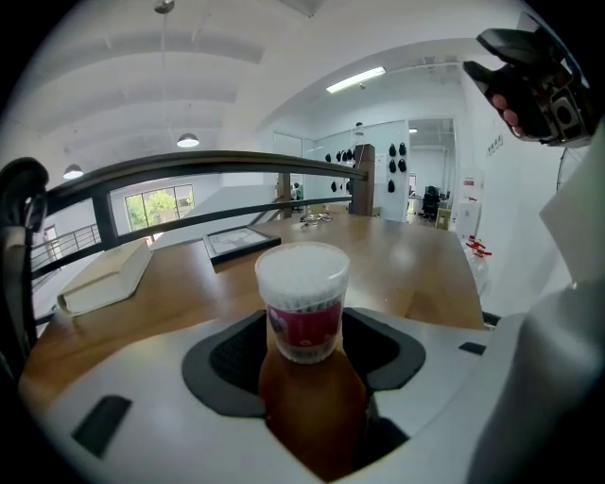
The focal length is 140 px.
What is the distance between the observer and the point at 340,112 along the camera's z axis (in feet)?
8.883

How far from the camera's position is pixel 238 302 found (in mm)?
150

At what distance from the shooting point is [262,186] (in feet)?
6.829

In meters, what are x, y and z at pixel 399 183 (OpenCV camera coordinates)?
(1.913, -1.152, 2.460)

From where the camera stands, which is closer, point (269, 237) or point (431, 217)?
point (269, 237)

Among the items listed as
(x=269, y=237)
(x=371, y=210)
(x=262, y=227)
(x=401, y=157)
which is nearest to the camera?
(x=269, y=237)

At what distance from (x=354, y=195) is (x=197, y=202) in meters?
7.276

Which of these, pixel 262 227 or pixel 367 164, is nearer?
pixel 262 227

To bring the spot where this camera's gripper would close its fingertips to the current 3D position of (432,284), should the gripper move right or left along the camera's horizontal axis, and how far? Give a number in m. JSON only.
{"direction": "right", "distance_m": 0.175}

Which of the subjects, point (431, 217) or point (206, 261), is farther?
point (431, 217)

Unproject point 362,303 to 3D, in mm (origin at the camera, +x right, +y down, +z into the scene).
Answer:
(65, 71, 147)

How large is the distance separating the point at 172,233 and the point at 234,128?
10.548 ft

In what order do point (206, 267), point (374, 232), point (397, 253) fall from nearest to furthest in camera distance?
1. point (206, 267)
2. point (397, 253)
3. point (374, 232)

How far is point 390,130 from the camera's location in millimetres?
2203

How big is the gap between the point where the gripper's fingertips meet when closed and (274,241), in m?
0.222

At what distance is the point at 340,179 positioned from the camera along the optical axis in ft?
11.036

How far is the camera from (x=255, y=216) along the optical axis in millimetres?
2040

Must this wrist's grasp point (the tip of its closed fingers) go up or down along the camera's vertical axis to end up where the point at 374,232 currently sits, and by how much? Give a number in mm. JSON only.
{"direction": "up", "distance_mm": 79}

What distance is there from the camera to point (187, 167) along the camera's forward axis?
1.200 ft

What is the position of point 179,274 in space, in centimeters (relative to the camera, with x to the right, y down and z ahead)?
(-21.7, 5.9, 19.8)

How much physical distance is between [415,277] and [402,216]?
3.119m

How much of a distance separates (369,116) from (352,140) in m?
0.664

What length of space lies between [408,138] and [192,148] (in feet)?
21.730

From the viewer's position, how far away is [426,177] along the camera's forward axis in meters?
4.416

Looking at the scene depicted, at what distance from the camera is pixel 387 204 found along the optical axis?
277.2cm

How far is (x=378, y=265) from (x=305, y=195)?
3934mm

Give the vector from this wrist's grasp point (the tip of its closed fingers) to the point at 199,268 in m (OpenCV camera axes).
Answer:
(-0.193, -0.003, 0.109)
